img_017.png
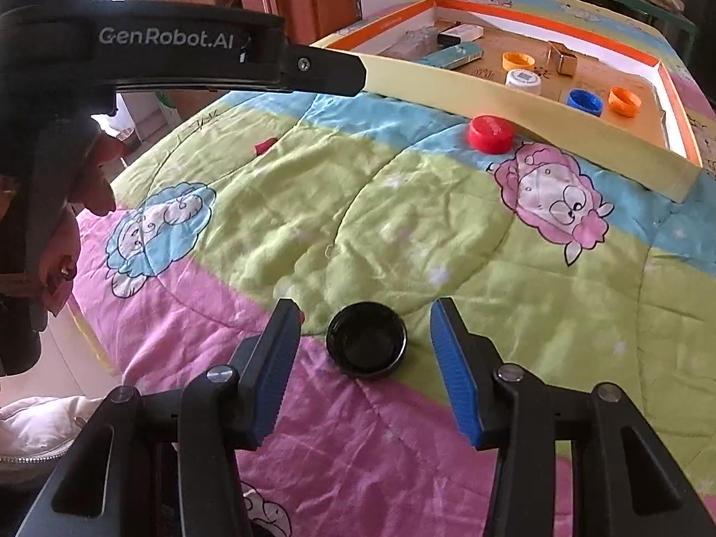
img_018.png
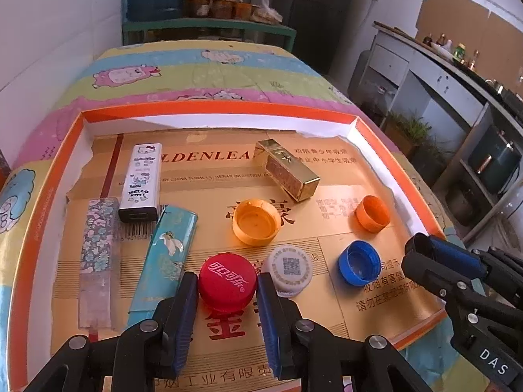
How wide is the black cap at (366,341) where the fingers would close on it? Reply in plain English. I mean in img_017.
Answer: In reality, the black cap at (366,341) is 3.1cm wide.
